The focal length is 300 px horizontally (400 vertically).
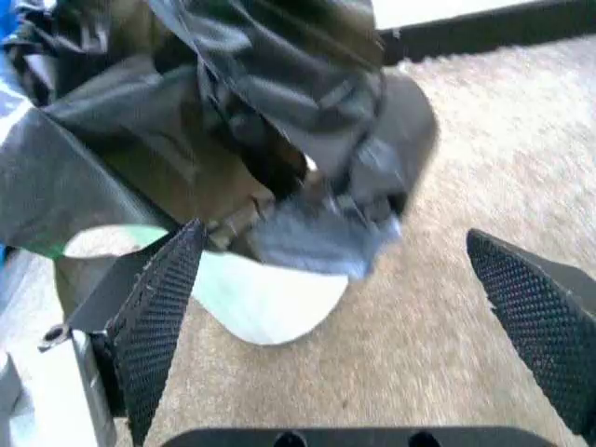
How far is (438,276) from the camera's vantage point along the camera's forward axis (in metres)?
0.342

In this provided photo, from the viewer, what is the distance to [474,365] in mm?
290

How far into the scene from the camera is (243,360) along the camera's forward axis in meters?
0.362

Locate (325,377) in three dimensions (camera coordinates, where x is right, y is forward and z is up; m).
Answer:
(0.035, 0.328, -0.123)

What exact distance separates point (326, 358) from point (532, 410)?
0.618 feet

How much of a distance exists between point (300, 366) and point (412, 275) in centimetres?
15.2

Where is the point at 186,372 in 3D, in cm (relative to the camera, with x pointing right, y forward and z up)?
(-13.2, 37.2, -13.4)

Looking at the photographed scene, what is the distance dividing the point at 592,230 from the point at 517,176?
0.083 meters

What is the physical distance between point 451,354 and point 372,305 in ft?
0.284

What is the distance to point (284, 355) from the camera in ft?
1.156

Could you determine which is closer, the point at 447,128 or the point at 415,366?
the point at 415,366

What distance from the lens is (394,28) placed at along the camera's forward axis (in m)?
0.498

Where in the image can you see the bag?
[270,122]

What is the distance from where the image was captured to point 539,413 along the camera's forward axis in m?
0.258

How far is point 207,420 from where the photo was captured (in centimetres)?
33.7

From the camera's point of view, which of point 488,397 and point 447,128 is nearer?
point 488,397

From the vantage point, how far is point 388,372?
1.020 ft
